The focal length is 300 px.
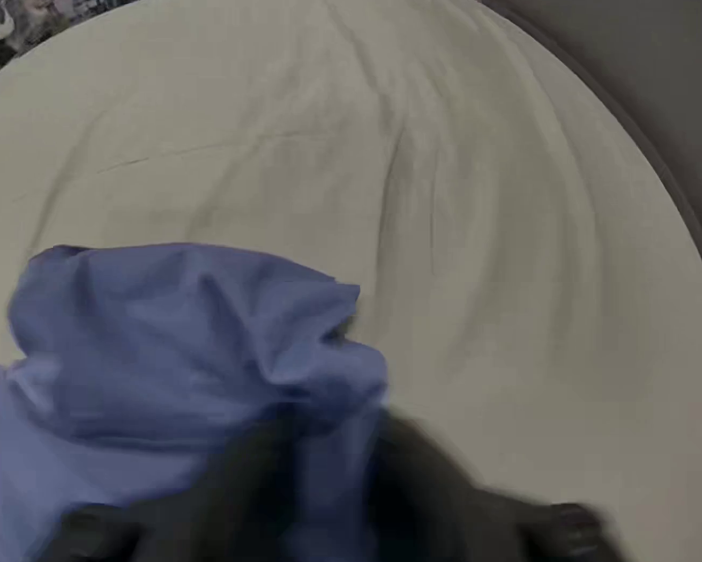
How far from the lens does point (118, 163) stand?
6.40 inches

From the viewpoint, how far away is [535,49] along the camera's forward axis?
0.36m

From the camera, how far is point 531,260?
0.16 m

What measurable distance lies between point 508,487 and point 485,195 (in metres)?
0.16

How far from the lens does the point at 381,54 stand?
9.80 inches

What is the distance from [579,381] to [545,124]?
0.762 ft

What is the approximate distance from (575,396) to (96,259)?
309 millimetres

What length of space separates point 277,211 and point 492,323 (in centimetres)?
12.2

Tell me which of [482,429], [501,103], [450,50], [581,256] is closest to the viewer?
[482,429]

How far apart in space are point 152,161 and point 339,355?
173mm

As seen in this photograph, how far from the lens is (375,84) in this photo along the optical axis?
0.22m

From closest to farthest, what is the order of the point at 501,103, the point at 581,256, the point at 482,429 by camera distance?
the point at 482,429 → the point at 581,256 → the point at 501,103

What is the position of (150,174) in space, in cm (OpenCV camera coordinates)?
(-12.6, -6.9, 15.9)

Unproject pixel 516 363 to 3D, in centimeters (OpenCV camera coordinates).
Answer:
(8.0, 3.9, 13.1)

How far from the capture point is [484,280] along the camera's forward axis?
0.485 ft

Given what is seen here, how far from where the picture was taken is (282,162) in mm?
169

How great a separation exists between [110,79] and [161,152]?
0.695ft

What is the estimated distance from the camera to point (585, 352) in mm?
136

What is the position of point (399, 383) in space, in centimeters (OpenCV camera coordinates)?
(2.1, 4.3, 12.5)

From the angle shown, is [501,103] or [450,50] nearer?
[501,103]

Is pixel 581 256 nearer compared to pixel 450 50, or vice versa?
pixel 581 256

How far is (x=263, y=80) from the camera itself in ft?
0.69

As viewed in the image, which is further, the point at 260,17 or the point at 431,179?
the point at 260,17
